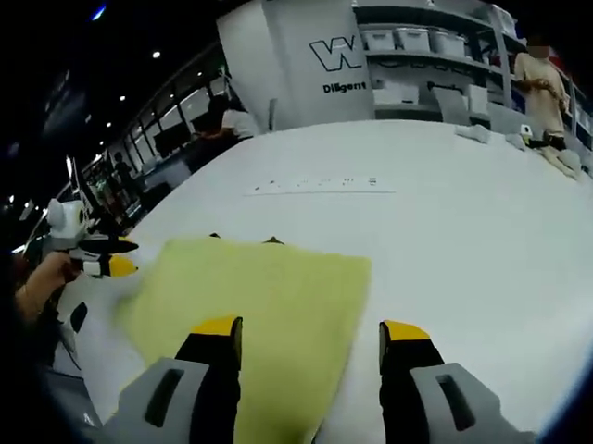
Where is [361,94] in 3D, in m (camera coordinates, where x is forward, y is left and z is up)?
(1.863, -0.652, 1.645)

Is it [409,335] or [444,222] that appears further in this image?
[444,222]

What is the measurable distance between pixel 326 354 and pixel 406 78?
8.541 ft

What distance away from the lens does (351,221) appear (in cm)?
25.2

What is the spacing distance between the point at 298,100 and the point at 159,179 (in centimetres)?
205.8

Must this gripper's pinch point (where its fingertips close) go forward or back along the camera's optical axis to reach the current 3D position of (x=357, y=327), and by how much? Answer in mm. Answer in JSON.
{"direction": "forward", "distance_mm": 20}

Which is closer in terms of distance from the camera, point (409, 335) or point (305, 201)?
point (409, 335)

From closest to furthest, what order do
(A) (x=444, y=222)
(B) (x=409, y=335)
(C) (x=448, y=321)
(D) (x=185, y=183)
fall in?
(B) (x=409, y=335)
(C) (x=448, y=321)
(A) (x=444, y=222)
(D) (x=185, y=183)

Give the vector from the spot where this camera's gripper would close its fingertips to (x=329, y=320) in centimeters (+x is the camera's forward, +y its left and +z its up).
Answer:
(2.7, -0.7, -2.1)

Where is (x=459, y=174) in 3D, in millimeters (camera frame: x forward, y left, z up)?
(283, -293, 111)

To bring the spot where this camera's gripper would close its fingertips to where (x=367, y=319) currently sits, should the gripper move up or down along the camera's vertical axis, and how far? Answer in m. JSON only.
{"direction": "down", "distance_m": 0.020}

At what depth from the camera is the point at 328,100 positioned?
202.5 centimetres

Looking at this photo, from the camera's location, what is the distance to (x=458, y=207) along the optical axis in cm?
22.0

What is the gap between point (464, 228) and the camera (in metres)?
0.19

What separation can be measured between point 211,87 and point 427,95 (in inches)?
135.93

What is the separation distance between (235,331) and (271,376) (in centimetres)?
8.0

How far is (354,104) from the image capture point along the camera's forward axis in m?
1.97

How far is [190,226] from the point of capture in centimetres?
35.6

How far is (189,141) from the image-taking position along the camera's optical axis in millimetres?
2350

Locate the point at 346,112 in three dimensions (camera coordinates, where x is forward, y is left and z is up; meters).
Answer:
(2.067, -0.478, 1.479)

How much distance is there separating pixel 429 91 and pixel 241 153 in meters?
2.32

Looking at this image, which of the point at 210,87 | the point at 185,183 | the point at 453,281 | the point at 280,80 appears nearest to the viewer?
the point at 453,281

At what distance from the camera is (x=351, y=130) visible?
0.62 metres

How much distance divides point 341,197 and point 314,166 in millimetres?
161

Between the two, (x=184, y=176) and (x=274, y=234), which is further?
(x=184, y=176)

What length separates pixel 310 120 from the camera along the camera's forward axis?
2260mm

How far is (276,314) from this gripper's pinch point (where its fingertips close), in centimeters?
6.2
